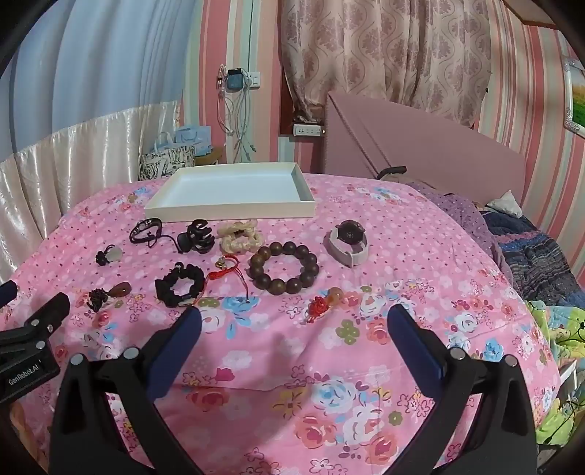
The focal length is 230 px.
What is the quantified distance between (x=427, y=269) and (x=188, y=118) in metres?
1.256

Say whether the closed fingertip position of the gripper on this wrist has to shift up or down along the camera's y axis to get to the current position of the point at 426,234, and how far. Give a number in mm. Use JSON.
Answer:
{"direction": "up", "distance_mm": 46}

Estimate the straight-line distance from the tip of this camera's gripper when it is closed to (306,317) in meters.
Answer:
0.116

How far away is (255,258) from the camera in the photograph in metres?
0.294

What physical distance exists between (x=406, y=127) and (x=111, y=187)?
4.484ft

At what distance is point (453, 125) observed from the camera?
3.349ft

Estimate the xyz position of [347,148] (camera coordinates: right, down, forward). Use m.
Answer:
(0.273, -0.458, 1.040)

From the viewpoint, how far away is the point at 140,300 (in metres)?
0.227

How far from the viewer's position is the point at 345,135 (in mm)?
1012

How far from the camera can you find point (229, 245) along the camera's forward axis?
307mm

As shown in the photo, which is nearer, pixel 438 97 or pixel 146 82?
pixel 146 82

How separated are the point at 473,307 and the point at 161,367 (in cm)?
35.3

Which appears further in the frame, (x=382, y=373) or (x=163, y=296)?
(x=163, y=296)

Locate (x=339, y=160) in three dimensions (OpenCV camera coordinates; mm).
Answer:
(233, -399, 1065)

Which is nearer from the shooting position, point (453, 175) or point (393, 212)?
point (393, 212)

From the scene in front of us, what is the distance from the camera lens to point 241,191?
0.488 m

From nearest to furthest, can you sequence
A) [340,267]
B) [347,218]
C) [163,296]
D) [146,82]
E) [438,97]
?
[163,296], [340,267], [347,218], [146,82], [438,97]

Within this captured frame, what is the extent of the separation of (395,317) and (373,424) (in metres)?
0.130

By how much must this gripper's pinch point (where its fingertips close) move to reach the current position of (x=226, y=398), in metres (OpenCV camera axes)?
(-0.057, 0.098, 0.021)

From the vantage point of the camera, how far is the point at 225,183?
1.723ft

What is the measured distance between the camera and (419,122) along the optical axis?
1.011 meters

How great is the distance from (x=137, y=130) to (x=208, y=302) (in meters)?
0.690

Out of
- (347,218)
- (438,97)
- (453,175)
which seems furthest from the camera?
(453,175)

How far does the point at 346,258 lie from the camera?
0.308 meters

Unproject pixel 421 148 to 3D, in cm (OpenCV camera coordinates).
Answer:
(73.8, -52.5, 106.3)

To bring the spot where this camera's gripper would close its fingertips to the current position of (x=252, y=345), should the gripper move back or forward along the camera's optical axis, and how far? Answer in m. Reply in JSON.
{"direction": "forward", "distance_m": 0.073}

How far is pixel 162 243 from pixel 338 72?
1.113m
